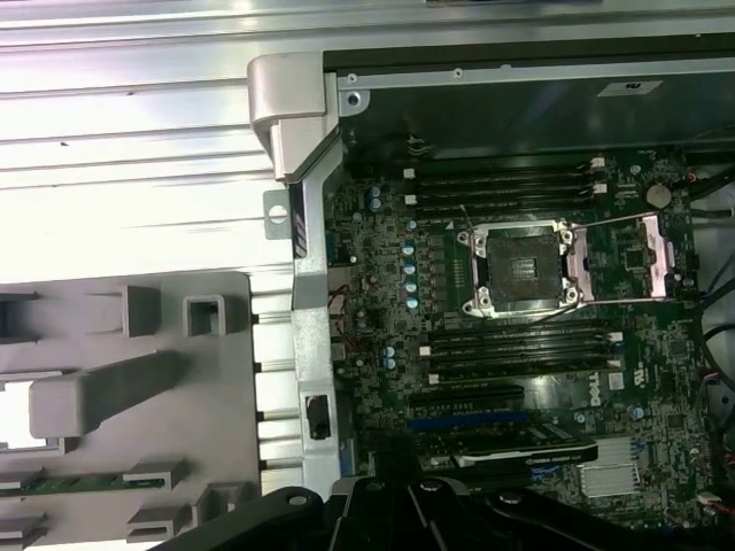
### Determine whether the socket @ <521, 266> is positioned at a distance of less than 20 centimeters from the camera.
[a] Yes [b] No
[b] No

### Compute the norm of the vector from the socket @ <521, 266> to the spot at <562, 130>.
[a] 15 centimeters [b] 10 centimeters
[b] 10 centimeters

### distance camera the spot at <516, 201>
[a] 20 centimeters [b] 36 centimeters
[b] 36 centimeters

### Where along the depth axis is the spot at <650, 444>, counting from the camera?
[a] 53 centimeters [b] 25 centimeters [c] 77 centimeters [d] 36 centimeters
[d] 36 centimeters

### is the spot at <532, 68> nearer to camera compared to the spot at <488, 349>
[a] No [b] Yes
[b] Yes

### Distance of the spot at <574, 229> from the lens?
[a] 36 centimeters [b] 8 centimeters [c] 22 centimeters [d] 13 centimeters
[a] 36 centimeters

